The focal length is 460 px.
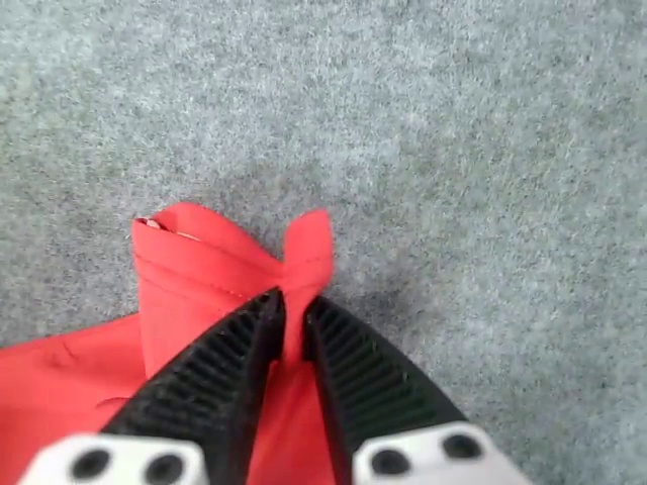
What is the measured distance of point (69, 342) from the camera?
179mm

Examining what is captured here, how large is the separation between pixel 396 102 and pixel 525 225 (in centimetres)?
7.1

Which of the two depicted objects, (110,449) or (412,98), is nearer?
(110,449)

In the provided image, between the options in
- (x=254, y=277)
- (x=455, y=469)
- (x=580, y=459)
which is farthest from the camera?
(x=580, y=459)

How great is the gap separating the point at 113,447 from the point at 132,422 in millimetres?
10

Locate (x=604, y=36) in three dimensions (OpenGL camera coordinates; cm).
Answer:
(10.7, 7.5, -17.1)

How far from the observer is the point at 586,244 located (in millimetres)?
185

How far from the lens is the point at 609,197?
182 mm

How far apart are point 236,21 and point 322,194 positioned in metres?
0.07

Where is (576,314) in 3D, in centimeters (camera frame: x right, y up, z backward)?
(10.7, -3.2, -19.0)

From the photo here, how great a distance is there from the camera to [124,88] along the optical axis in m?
0.17

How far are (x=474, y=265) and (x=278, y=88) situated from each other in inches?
4.09

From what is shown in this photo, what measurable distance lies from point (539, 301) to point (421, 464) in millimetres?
139

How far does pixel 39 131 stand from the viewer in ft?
0.57

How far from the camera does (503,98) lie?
0.17 metres

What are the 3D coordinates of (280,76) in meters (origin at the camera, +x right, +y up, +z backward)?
(-0.014, 0.060, -0.172)

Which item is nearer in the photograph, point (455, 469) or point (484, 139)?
point (455, 469)

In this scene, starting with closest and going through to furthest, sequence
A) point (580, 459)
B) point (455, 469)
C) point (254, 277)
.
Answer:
point (455, 469) < point (254, 277) < point (580, 459)

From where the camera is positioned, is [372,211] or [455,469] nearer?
[455,469]

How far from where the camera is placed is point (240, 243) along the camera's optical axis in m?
0.16

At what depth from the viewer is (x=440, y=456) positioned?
74 mm

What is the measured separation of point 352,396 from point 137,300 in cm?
12.0

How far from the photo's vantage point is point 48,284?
18.6 cm
